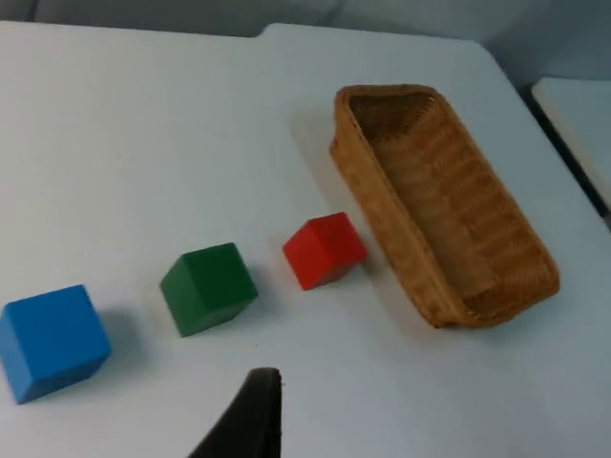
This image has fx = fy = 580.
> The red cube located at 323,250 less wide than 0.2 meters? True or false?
True.
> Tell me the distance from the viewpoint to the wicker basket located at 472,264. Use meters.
0.703 meters.
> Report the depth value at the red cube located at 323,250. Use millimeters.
527 millimeters.
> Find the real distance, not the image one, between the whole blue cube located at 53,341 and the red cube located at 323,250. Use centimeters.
24.1 centimeters.
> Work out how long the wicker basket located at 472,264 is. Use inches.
11.8 inches.
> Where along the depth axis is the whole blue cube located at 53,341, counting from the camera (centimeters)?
36.5 centimeters.
